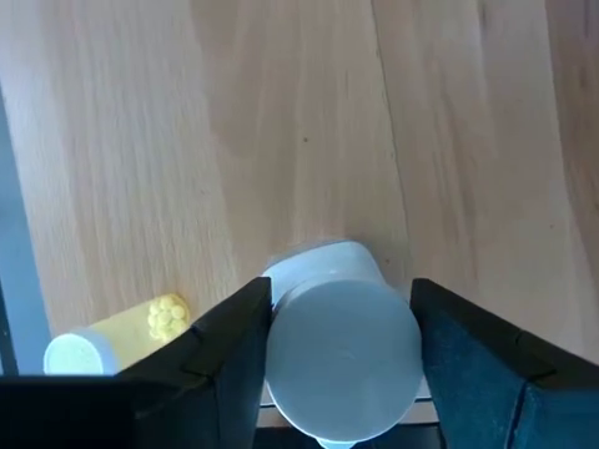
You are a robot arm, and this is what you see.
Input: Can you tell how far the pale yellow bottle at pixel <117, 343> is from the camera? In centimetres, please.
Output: 14.7 cm.
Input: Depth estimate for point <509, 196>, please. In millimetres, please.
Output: 290 mm.
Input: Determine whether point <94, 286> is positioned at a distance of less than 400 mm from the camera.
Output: Yes.
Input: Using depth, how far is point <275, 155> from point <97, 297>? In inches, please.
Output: 4.7 in.
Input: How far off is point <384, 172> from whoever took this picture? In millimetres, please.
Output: 168 mm.
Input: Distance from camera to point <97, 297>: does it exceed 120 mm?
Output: Yes.
